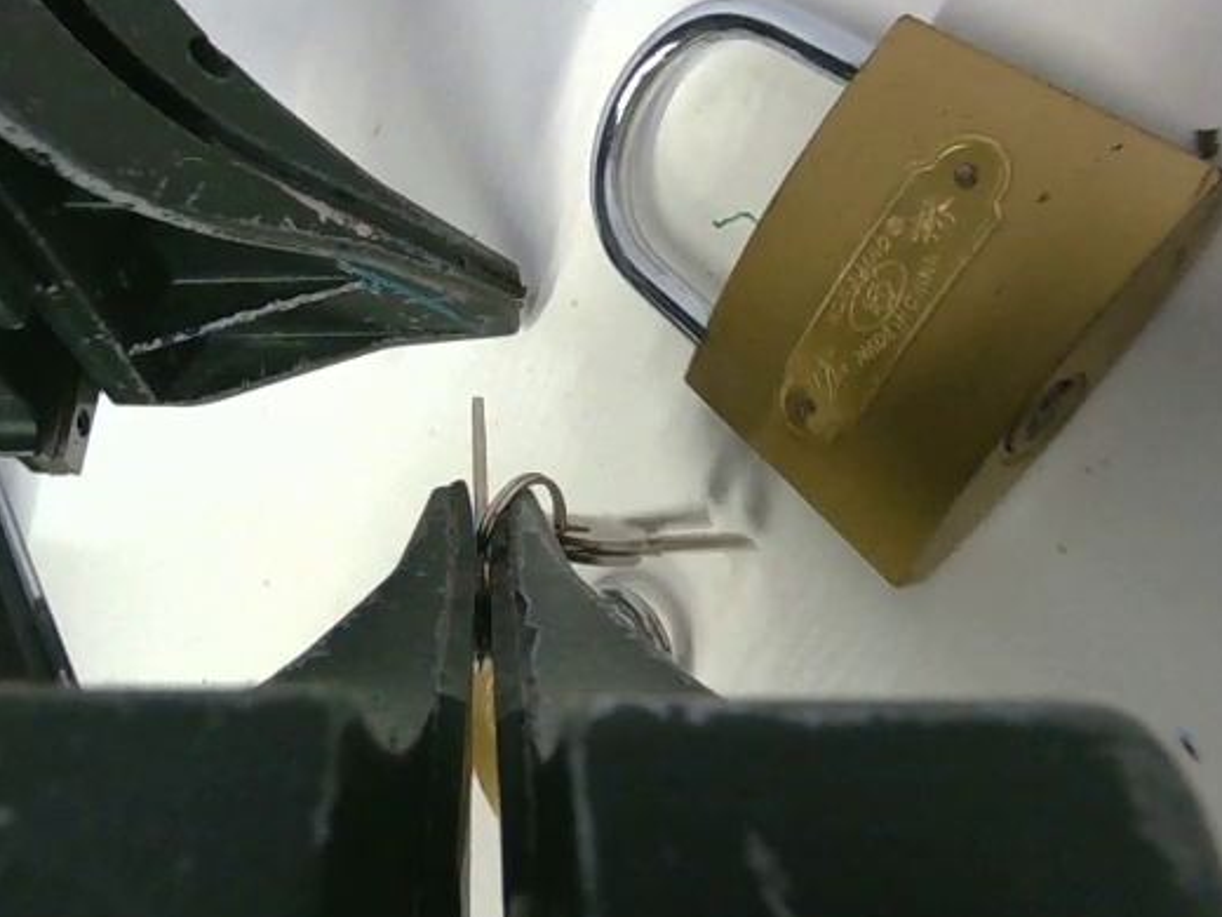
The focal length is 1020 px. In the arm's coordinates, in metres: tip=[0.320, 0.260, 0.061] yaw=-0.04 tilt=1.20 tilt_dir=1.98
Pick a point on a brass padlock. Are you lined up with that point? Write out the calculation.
Brass padlock: pixel (983, 229)
Spot straight below the gripper: (709, 505)
Offset right in the picture ~ 0.059 m
Offset up in the picture ~ 0.036 m
Picture right, in the arm's axes = (cos(yaw), sin(yaw)) = (cos(-0.04), sin(-0.04)) = (0.999, -0.040)
Picture up, in the arm's axes = (-sin(yaw), cos(yaw)) = (0.040, 0.999)
Move = offset right * picture right + offset up * picture up = 0.059 * (0.999, -0.040) + 0.036 * (0.040, 0.999) = (0.060, 0.034) m
Goal = tip + move = (0.320, 0.260) + (0.060, 0.034) = (0.380, 0.294) m
Length of the move = sqrt(0.060**2 + 0.034**2) = 0.069 m
Lined up (within 0.02 m)? 0.069 >= 0.02, so no
